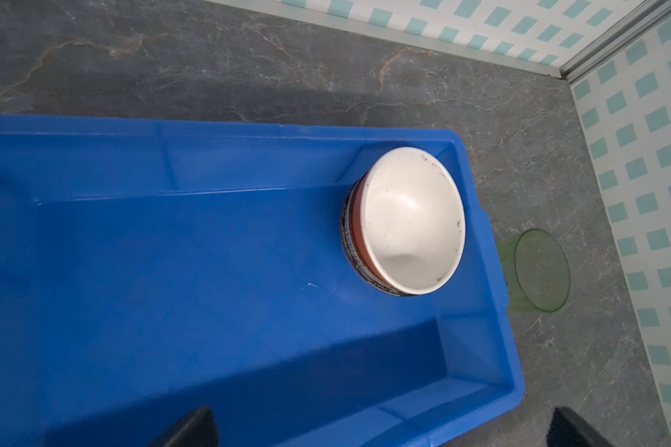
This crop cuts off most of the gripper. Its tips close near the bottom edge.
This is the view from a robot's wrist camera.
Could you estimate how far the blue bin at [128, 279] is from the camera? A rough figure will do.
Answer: 266mm
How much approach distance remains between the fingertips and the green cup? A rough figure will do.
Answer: 236mm
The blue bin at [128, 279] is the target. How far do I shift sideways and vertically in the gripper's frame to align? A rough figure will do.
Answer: 197mm left, then 60mm down
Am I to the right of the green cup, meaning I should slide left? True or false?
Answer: false
